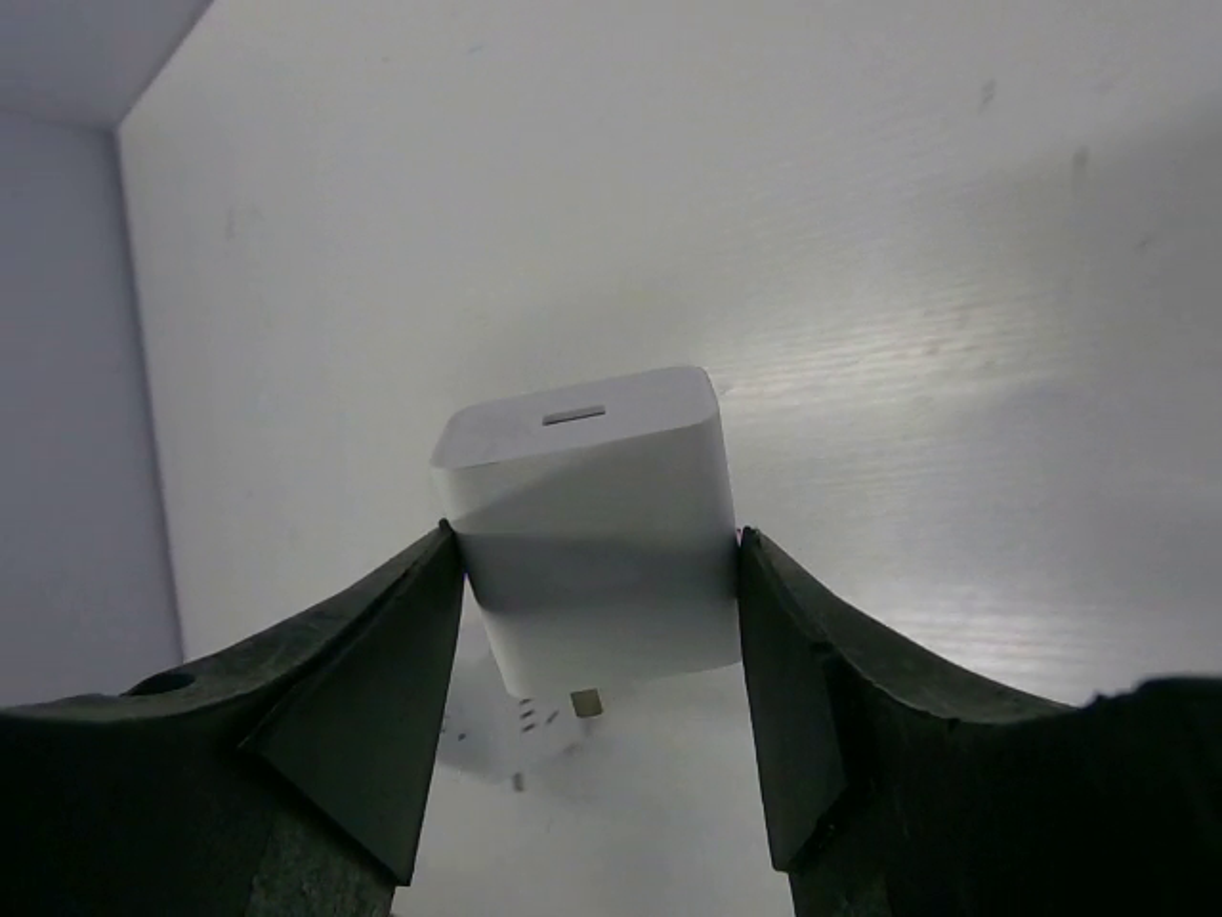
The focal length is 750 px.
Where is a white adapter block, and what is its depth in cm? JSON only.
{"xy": [587, 501], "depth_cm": 13.5}
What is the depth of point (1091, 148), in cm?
21.0
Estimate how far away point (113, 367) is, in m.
0.762
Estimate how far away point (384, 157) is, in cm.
44.0
